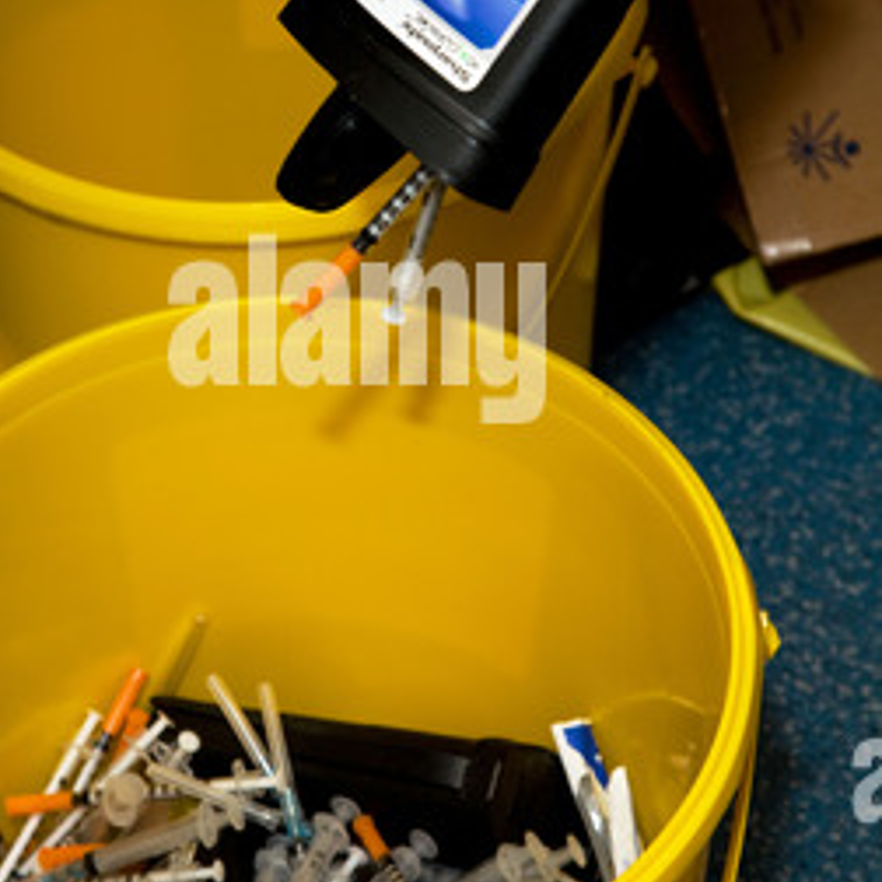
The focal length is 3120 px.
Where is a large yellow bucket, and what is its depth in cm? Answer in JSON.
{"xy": [155, 36], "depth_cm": 135.1}
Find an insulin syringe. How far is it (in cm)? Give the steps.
Position in the image: (376, 232)
Edge pixels: (309, 313), (442, 180)
Span in pixels = sqrt((442 - 309)^2 + (313 - 180)^2) = 188 px
Real span: about 6.4 cm
Distance = focal length * real span / span in pixels = 3120 * 6.4 / 188 = 106.2 cm
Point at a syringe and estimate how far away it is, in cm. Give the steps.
Position in the image: (365, 239)
Edge pixels: (299, 313), (432, 173)
Span in pixels = sqrt((432 - 299)^2 + (313 - 173)^2) = 193 px
Real span: about 6.5 cm
Distance = focal length * real span / span in pixels = 3120 * 6.5 / 193 = 105.1 cm
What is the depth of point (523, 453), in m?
1.112
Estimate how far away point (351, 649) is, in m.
1.198
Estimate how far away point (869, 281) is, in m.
1.460
